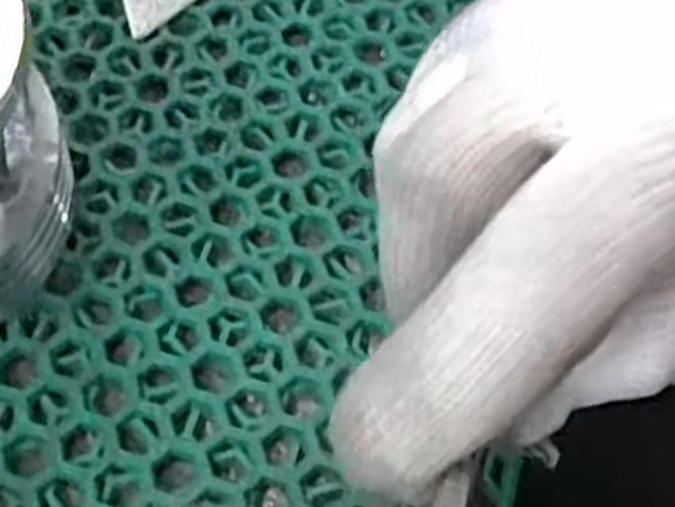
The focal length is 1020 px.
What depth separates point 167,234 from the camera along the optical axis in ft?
0.811

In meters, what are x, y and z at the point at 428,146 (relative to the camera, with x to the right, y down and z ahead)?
(0.014, -0.017, 0.160)

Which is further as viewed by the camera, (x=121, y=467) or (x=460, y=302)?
(x=121, y=467)

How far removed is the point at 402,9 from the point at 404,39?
1.0cm

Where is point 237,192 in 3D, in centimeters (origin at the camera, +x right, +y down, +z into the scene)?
(-2.5, -1.5, 25.3)

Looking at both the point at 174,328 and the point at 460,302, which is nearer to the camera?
the point at 460,302

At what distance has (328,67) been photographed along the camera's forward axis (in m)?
0.274

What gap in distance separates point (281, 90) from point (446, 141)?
0.118 meters

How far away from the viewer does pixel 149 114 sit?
264 millimetres

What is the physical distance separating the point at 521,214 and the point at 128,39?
16.3cm

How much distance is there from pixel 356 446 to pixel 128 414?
8.8cm

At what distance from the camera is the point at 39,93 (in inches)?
9.02

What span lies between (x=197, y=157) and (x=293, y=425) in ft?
0.245

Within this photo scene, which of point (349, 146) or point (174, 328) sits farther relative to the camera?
point (349, 146)

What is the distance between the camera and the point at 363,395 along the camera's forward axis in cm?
15.3

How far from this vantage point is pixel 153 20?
0.277 m

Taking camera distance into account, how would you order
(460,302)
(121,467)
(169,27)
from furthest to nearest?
1. (169,27)
2. (121,467)
3. (460,302)

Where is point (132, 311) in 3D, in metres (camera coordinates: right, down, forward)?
(-0.049, 0.014, 0.242)

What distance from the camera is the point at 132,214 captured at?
250mm

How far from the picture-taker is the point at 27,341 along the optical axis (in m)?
0.232

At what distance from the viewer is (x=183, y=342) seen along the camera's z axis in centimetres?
23.6

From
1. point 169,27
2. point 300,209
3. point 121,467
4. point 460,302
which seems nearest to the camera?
point 460,302
